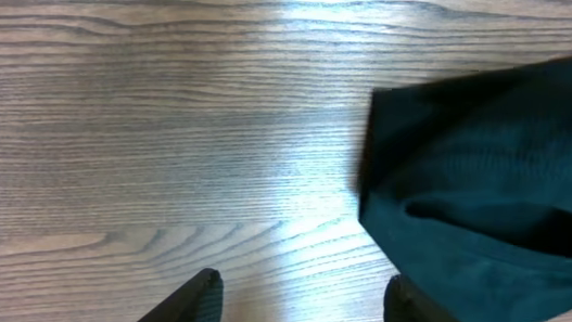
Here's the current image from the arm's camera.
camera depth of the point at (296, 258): 0.300 metres
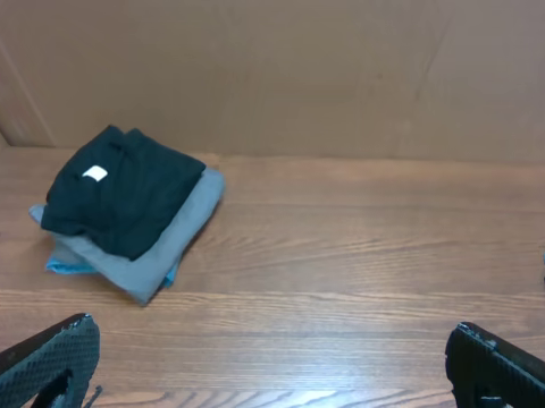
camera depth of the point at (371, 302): 0.650 metres
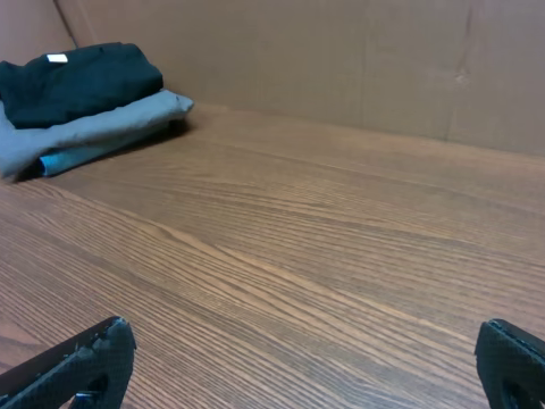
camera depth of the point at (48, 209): 0.493 metres
